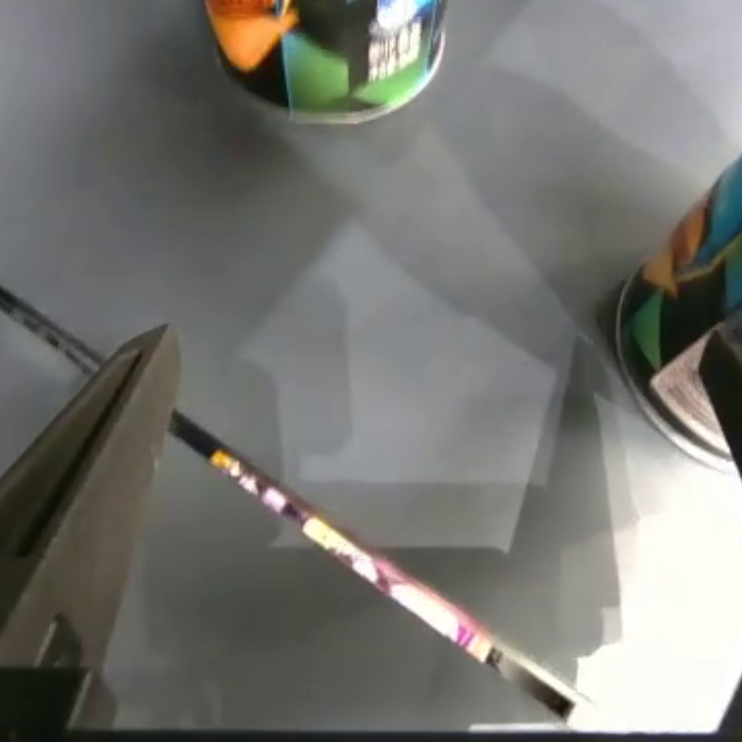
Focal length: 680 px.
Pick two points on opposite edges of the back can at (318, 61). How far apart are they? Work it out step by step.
Physical span ≈ 6.1 cm
Edges: (221, 61), (440, 61)
Span in the image = 440 − 221 = 219 px
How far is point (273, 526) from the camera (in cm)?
15.7
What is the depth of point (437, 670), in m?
0.148
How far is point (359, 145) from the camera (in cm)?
19.1
